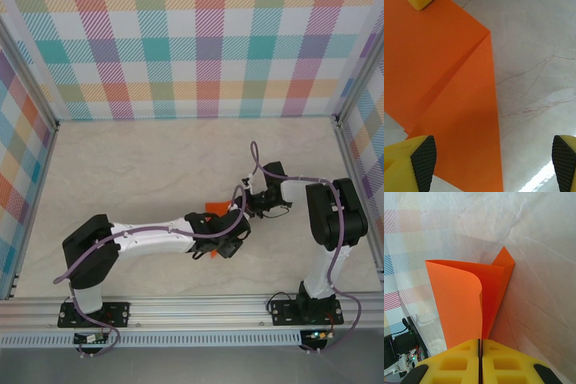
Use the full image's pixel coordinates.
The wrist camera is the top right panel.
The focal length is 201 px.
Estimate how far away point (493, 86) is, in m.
0.151
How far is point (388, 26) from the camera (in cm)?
15.0
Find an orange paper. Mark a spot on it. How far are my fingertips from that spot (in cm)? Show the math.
Where the fingertips would meet: at (493, 145), depth ≈ 9.3 cm
Orange paper: at (433, 64), depth ≈ 14.6 cm
Ahead = object depth − fingertip depth = 14.6 − 9.3 = 5.3 cm
Right of the fingertips ≈ -4.3 cm
Down from the fingertips ≈ -3.9 cm
Straight-line distance = √(ahead² + right² + down²) = √(5.3² + (-4.3)² + (-3.9)²) = 7.9 cm
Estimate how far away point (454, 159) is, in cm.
15.0
